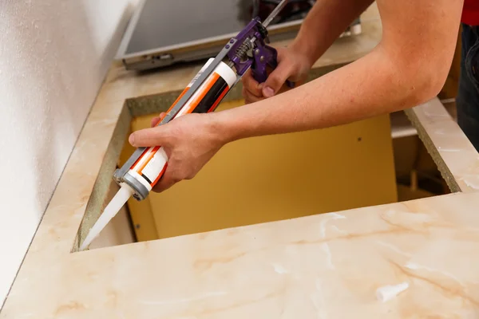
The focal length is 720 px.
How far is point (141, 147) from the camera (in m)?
0.888
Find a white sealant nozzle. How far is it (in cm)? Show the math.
Location: (108, 214)
Opposite edges: (81, 250), (129, 187)
Span in pixels = sqrt((129 - 81)^2 + (250 - 187)^2) = 79 px
Real span: about 9.9 cm
Distance from the camera = focal length * real span / span in pixels = 720 * 9.9 / 79 = 90.2 cm
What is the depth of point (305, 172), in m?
1.295
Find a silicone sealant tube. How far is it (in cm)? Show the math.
Location: (195, 104)
Opposite edges: (137, 191), (227, 64)
Span in pixels = sqrt((227 - 137)^2 + (191 - 64)^2) = 156 px
Real span: about 20.1 cm
Distance from the camera = focal length * real span / span in pixels = 720 * 20.1 / 156 = 92.8 cm
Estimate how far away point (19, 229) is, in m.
0.867
